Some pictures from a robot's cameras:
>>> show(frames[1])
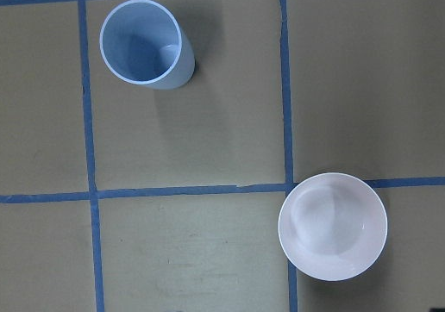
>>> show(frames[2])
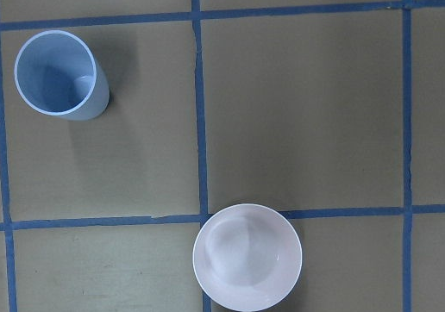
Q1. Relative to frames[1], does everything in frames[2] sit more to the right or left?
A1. Left.

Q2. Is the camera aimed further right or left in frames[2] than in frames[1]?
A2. Right.

